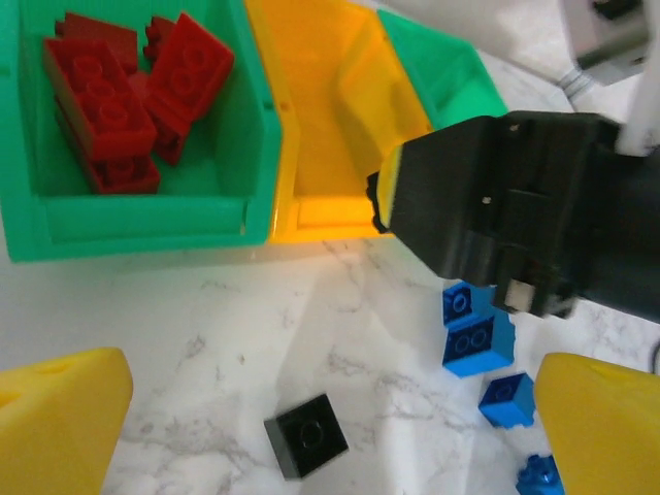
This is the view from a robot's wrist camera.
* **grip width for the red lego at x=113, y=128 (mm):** 35
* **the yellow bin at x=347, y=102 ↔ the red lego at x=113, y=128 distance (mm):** 204
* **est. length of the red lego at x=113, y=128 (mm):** 68
